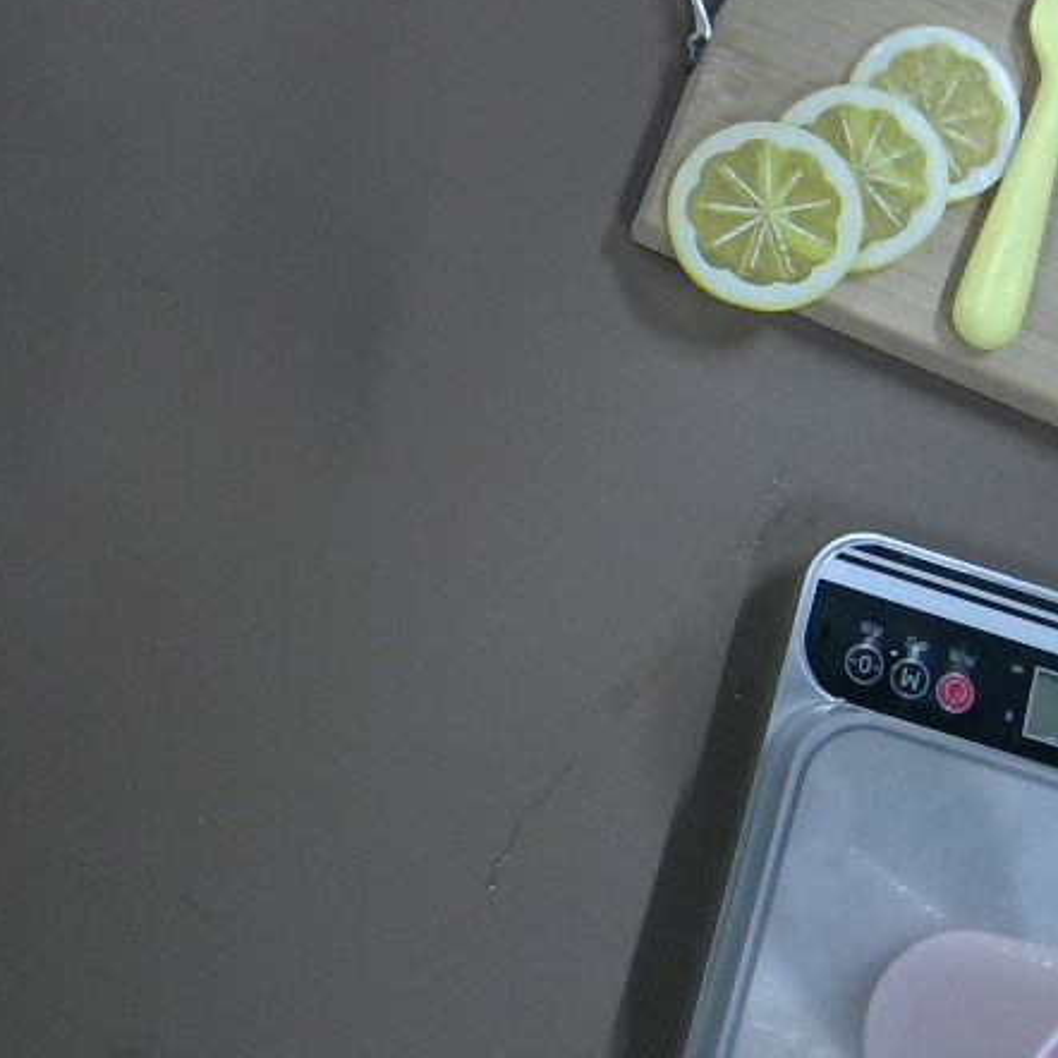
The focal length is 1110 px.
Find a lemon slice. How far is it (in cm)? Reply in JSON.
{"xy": [764, 209], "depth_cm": 33.4}
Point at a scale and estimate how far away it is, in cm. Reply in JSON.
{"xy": [987, 757], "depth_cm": 31.2}
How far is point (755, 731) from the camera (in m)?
0.339
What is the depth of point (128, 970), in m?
0.313
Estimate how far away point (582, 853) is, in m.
0.329
